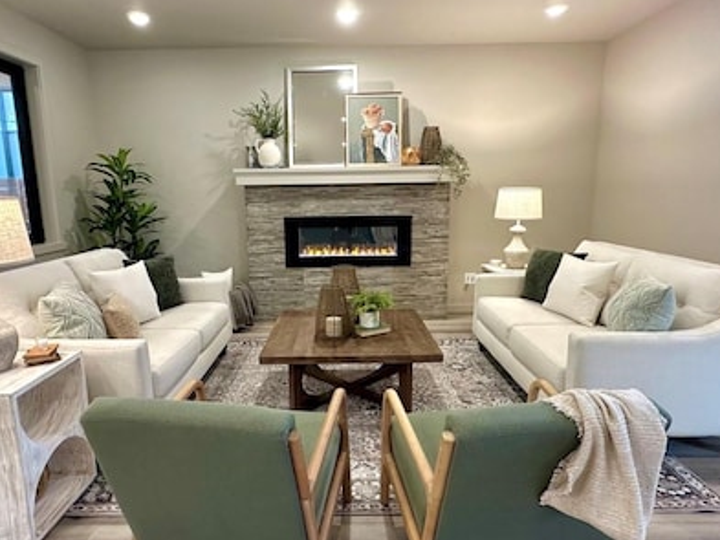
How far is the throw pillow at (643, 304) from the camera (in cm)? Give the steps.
Edge pixels: (603, 308), (677, 308)
Real span ≈ 36.6 cm
Span in the image = 677 - 603 = 74 px
Focal length ≈ 460 px
Distance from the camera = focal length · real span / span in the image = 460 · 36.6 / 74 = 227.5 cm
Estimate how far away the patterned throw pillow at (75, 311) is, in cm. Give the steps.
Edge pixels: (35, 312), (102, 312)
Real span ≈ 33.4 cm
Span in the image = 102 - 35 = 67 px
Distance from the camera = focal length · real span / span in the image = 460 · 33.4 / 67 = 229.3 cm
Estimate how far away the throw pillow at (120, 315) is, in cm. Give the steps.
Edge pixels: (119, 296), (119, 339)
Real span ≈ 23.5 cm
Span in the image = 339 - 296 = 43 px
Distance from the camera = focal length · real span / span in the image = 460 · 23.5 / 43 = 251.4 cm
